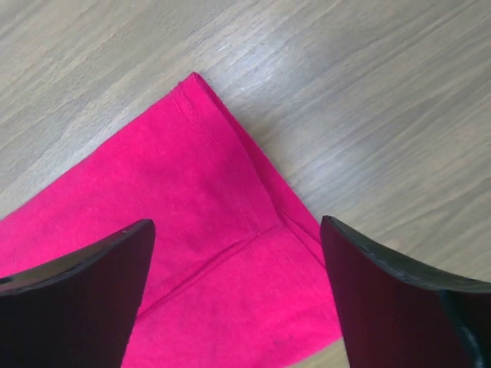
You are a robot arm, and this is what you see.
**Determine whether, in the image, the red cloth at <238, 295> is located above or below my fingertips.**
below

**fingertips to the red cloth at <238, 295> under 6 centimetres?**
no

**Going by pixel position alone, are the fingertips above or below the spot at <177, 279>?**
above

